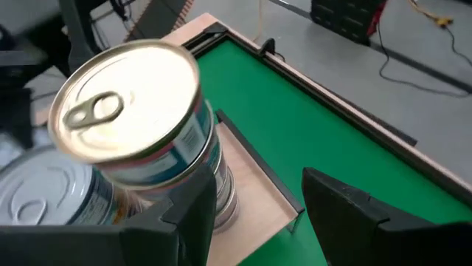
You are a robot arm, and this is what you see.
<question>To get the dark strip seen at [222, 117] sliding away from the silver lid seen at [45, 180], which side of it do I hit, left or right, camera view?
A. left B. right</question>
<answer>A</answer>
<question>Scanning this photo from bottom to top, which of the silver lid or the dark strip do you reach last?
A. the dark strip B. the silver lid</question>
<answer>A</answer>
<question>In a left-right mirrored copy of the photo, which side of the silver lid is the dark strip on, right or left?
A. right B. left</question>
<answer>B</answer>
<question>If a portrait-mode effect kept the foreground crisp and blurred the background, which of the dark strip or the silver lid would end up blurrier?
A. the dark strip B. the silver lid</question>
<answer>A</answer>
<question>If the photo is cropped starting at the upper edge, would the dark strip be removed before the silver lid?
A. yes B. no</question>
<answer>A</answer>
